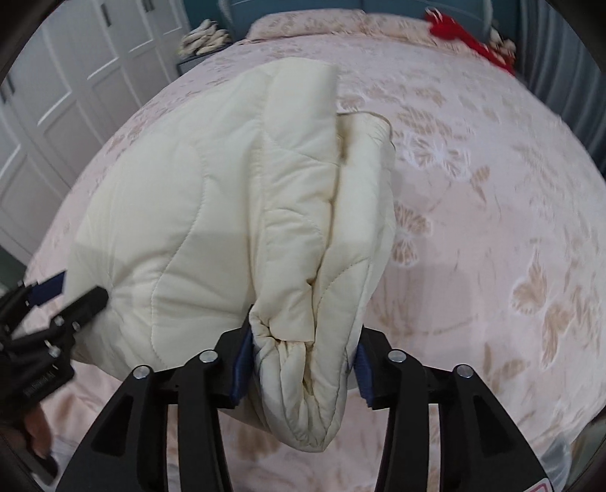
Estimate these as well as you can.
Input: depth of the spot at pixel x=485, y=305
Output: roughly 164 mm
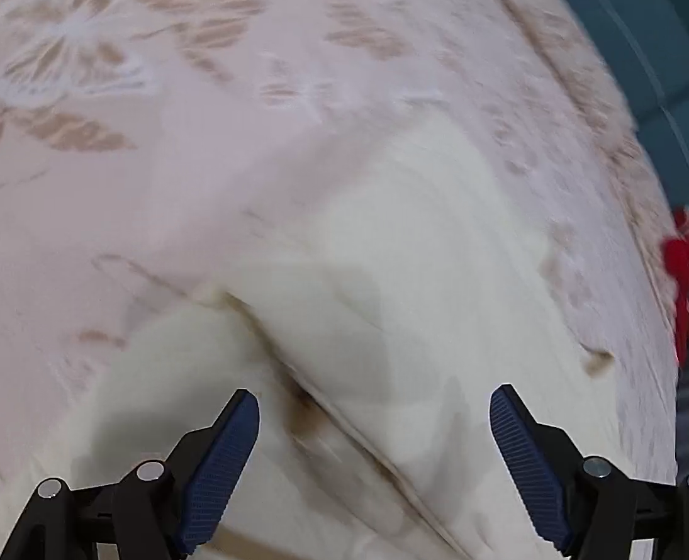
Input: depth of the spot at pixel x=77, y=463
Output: roughly 103 mm
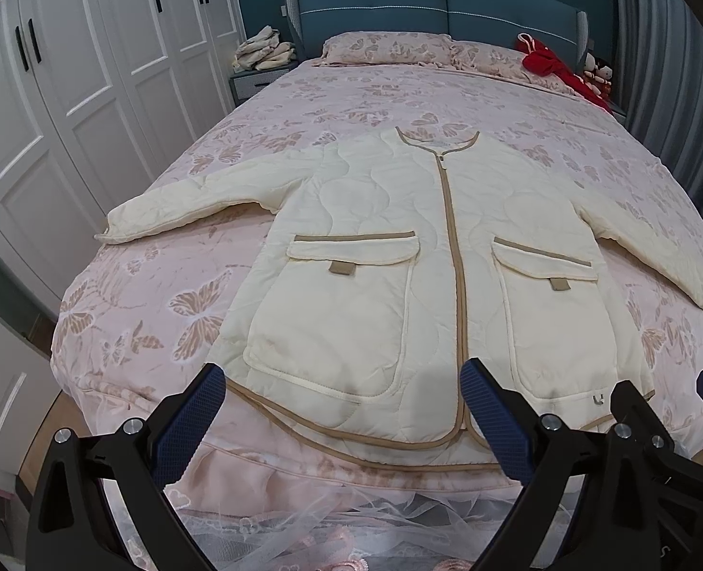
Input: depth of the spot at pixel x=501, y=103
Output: roughly 773 mm
